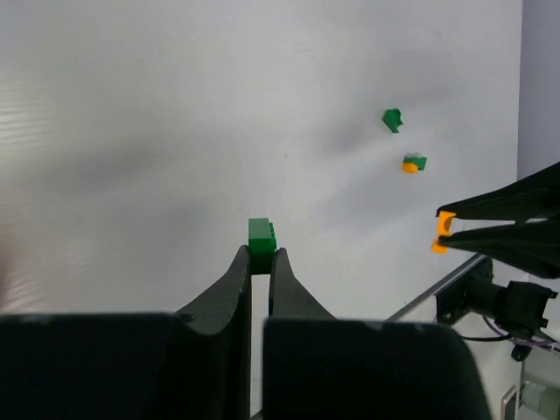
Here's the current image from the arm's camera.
How far off is the point at [336, 367] from the point at [349, 296] in inches? -> 17.7 inches
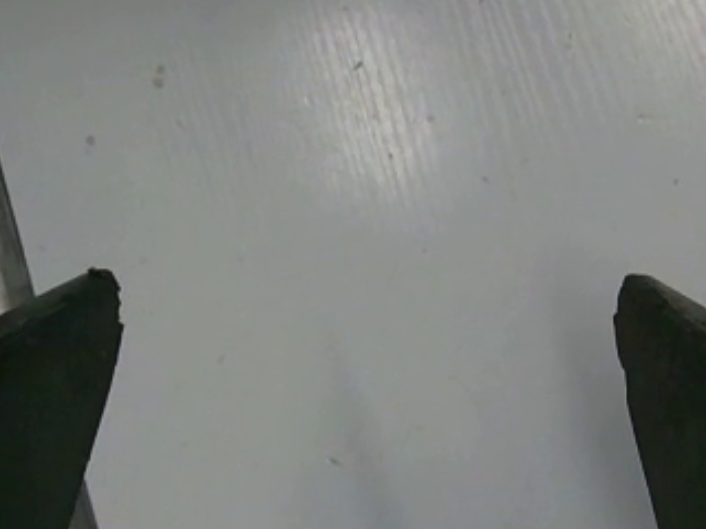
How far off is the point at [426, 490] from the point at [490, 501] in inches? -> 0.9 inches
